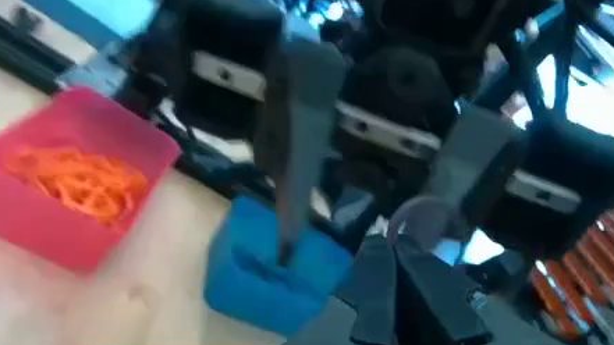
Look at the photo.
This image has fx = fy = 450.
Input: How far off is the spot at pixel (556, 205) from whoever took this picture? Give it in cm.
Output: 17.6 cm
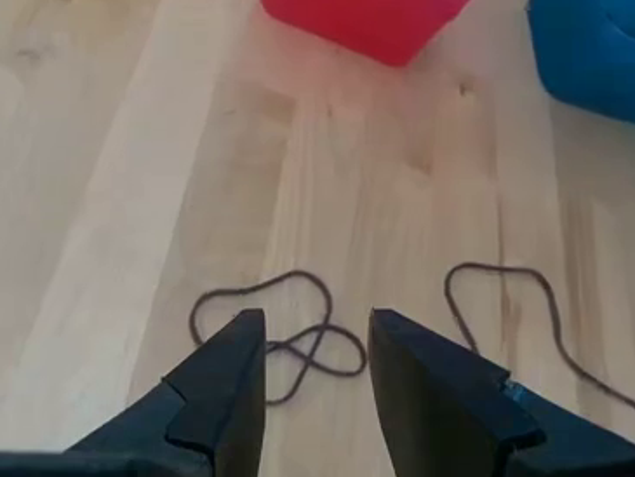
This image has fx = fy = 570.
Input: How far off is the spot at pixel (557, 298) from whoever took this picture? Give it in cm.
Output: 34.8 cm
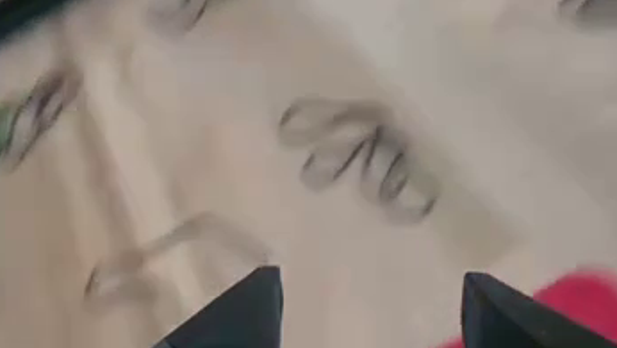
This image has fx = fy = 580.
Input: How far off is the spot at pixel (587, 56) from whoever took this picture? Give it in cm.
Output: 42.3 cm
